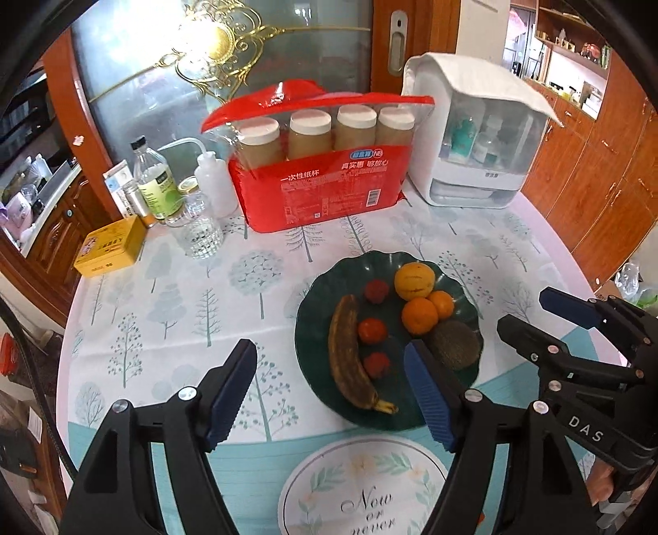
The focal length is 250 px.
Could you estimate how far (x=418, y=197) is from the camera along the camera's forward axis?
47.0 cm

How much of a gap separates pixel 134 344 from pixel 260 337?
21.7 cm

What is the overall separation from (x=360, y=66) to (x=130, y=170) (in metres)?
0.543

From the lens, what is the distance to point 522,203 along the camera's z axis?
480 millimetres

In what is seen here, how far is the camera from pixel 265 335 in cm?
31.6

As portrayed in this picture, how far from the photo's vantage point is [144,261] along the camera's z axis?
39.4cm

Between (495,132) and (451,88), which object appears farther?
(495,132)

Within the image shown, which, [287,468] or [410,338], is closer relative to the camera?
[287,468]

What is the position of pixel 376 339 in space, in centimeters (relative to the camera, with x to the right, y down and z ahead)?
(5.7, 7.0, 28.3)

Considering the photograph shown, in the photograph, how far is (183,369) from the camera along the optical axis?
0.285m

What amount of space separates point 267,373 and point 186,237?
25.2 cm

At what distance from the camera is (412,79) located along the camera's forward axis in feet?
1.100

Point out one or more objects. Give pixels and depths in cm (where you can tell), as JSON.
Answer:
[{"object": "ribbed glass", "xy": [202, 234]}, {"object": "yellow box", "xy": [110, 246], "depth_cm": 35.8}, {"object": "browned banana", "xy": [350, 353], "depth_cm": 26.6}, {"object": "yellow melon", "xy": [414, 281], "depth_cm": 29.9}, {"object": "brown avocado", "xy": [454, 343], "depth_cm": 24.6}, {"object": "round printed mat", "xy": [362, 485], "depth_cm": 20.9}]

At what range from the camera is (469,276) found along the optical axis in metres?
0.362

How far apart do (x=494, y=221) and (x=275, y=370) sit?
0.494 metres

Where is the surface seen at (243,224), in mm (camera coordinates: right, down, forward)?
(-152, -99, 435)

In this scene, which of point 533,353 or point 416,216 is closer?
point 533,353

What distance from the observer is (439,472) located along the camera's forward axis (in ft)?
0.685
